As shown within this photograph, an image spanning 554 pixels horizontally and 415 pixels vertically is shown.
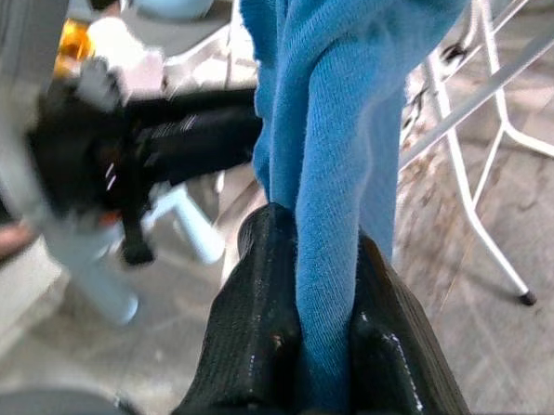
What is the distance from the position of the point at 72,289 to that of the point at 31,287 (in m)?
0.13

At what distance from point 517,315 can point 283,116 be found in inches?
37.64

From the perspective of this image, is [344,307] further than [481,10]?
No

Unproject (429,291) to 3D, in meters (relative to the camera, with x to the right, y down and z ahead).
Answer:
(0.358, 0.196, 0.887)

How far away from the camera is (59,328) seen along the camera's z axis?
94.9cm

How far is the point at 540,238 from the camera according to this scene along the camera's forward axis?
3.048ft

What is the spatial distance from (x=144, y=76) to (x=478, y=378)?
33.38 inches

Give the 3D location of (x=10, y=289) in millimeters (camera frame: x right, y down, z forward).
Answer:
(-733, 225, 1041)

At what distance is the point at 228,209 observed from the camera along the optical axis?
1099mm

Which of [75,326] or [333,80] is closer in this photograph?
[333,80]

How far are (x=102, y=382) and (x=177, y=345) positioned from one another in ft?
0.59

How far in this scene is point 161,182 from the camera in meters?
0.16

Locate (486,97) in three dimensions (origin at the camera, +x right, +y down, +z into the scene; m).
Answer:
(0.338, -0.179, 0.610)

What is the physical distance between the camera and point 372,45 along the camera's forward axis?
69 millimetres

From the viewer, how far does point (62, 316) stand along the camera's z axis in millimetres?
965

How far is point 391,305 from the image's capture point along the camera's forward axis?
0.06 meters

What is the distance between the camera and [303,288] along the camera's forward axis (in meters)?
0.06

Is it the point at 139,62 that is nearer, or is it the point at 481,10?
the point at 139,62

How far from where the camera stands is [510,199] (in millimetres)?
1004

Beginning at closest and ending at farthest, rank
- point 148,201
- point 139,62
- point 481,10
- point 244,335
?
point 244,335 → point 148,201 → point 139,62 → point 481,10

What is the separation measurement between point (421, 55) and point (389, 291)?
5.8 centimetres

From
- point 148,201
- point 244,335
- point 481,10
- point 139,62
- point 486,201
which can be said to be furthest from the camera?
point 486,201

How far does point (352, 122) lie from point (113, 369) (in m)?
0.98
